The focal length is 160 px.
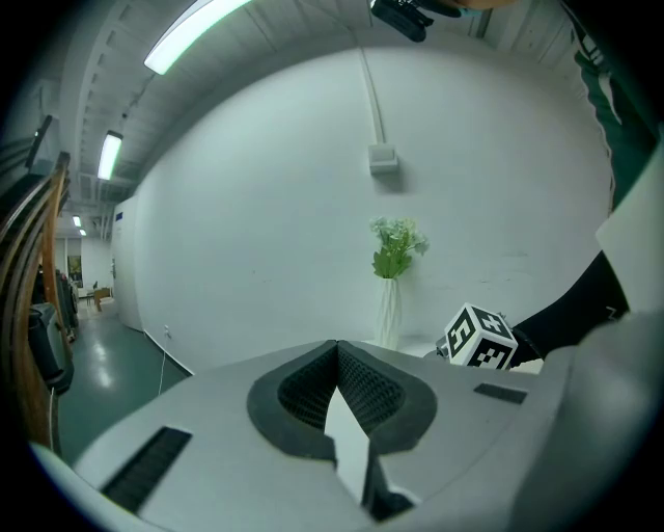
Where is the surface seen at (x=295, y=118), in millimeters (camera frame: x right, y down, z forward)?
(-173, -634, 535)

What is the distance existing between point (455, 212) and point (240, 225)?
32.69 inches

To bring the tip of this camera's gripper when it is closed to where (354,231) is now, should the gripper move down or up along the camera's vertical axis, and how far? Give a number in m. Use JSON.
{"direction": "up", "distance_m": 0.157}

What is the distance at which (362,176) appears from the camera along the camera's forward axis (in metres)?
0.484

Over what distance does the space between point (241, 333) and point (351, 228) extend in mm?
700

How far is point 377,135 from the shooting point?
454 mm

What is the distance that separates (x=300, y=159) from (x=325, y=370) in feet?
2.170

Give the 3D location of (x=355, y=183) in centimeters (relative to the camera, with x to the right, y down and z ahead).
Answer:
(7.0, -26.7, 49.1)

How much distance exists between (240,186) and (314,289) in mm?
582

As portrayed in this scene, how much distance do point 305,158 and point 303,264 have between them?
40.7 cm

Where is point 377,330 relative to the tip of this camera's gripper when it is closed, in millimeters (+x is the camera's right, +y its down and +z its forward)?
(105, 127, 279)

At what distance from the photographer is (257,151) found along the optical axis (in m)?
0.588

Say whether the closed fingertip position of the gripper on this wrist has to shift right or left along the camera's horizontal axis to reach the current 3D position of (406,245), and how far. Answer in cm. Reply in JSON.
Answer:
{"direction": "right", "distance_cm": 14.9}

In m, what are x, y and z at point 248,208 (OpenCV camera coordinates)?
(-0.371, -0.236, 0.609)

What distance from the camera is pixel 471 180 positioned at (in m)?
0.388

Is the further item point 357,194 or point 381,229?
point 357,194

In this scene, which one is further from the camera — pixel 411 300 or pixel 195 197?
pixel 195 197

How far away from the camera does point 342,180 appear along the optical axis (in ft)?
1.644

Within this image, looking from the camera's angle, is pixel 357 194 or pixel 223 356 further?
pixel 223 356

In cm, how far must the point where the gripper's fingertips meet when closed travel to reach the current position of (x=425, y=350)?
41.5

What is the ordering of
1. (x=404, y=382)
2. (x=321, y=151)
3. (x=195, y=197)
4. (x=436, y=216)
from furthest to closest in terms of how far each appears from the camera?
(x=195, y=197), (x=321, y=151), (x=436, y=216), (x=404, y=382)

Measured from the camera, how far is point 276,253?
0.581 metres

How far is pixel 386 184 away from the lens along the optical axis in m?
0.466

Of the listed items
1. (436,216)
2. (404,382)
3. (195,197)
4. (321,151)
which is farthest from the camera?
(195,197)

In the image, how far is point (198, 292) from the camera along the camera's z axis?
2.428 ft

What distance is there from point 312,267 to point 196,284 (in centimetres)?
76.5

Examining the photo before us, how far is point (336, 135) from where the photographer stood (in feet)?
1.628
